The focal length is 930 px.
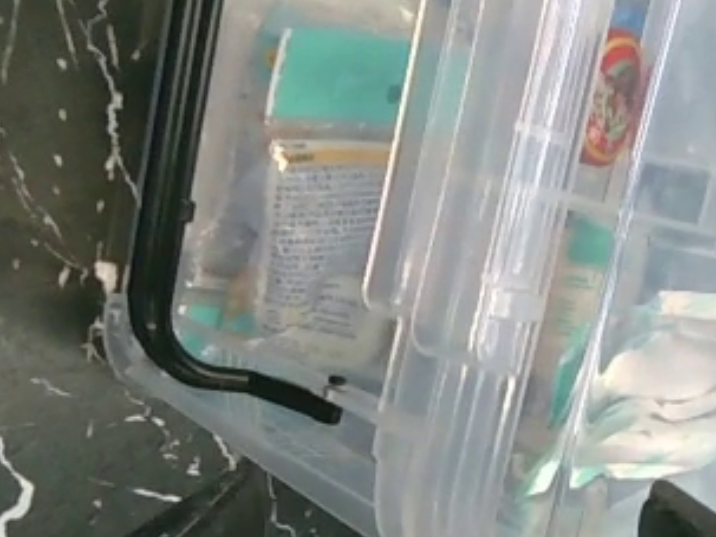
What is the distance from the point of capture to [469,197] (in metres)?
0.14

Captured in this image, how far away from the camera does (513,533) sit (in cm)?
15.9

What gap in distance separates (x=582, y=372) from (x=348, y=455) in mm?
46

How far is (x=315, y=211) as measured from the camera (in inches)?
8.76

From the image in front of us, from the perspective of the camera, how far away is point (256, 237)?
224 millimetres

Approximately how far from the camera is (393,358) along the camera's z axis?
0.15 metres

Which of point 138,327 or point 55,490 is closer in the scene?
point 138,327

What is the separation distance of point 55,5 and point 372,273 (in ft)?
0.39

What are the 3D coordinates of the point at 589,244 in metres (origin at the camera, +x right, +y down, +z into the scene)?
(0.039, -0.004, 0.155)

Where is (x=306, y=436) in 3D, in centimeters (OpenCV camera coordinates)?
(-1.0, 3.3, 17.9)

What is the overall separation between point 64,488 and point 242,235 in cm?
8.3

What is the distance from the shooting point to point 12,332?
23.0 cm

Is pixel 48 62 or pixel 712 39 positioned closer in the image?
pixel 712 39

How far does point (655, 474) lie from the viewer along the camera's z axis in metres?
0.20

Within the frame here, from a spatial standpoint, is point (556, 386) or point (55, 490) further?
point (55, 490)

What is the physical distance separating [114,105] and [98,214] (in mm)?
26

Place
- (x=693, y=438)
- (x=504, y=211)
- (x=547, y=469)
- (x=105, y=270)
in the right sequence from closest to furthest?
(x=504, y=211) → (x=547, y=469) → (x=693, y=438) → (x=105, y=270)

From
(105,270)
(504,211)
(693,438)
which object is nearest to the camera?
(504,211)

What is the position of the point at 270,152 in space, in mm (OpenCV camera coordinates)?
(-19, -25, 212)

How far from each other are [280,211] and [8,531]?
108mm

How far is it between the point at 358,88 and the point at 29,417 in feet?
0.37

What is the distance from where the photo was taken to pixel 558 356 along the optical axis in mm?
155

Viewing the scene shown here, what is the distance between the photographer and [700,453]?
0.21 m
